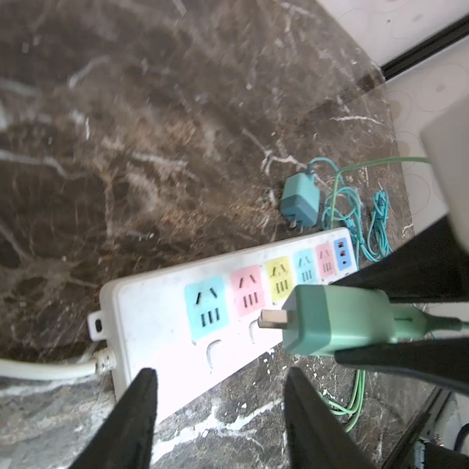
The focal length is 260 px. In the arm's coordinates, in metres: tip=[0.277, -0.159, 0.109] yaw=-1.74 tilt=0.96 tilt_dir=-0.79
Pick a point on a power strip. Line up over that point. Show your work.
Power strip: pixel (174, 321)
Where the gripper would land: (141, 356)
Gap right in the picture ≈ 0.020 m
Gap up in the picture ≈ 0.018 m
Picture right, in the arm's axes = (cos(yaw), sin(yaw)) = (cos(-1.74), sin(-1.74)) = (-0.168, -0.986)
Picture up, in the arm's axes = (-sin(yaw), cos(yaw)) = (0.986, -0.168)
Move = gap right × picture right + gap up × picture up = 0.020 × (-0.168, -0.986) + 0.018 × (0.986, -0.168) = (0.014, -0.023) m
New position = tip + move = (0.277, -0.159) + (0.014, -0.023) = (0.291, -0.182) m
Length of the move = √(0.014² + (-0.023)²) = 0.027 m
Lined up before moving (within 0.02 m)? 0.027 ≥ 0.02, so no
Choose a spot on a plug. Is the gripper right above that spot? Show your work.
Plug: pixel (299, 201)
Where the gripper would land: (141, 356)
Gap right in the picture ≈ 0.170 m
Gap up in the picture ≈ 0.128 m
Picture right, in the arm's axes = (cos(yaw), sin(yaw)) = (cos(-1.74), sin(-1.74)) = (-0.168, -0.986)
Picture up, in the arm's axes = (-sin(yaw), cos(yaw)) = (0.986, -0.168)
Move = gap right × picture right + gap up × picture up = 0.170 × (-0.168, -0.986) + 0.128 × (0.986, -0.168) = (0.098, -0.189) m
New position = tip + move = (0.277, -0.159) + (0.098, -0.189) = (0.375, -0.348) m
Length of the move = √(0.098² + (-0.189)²) = 0.213 m
Lined up (within 0.02 m)? 0.213 ≥ 0.02, so no
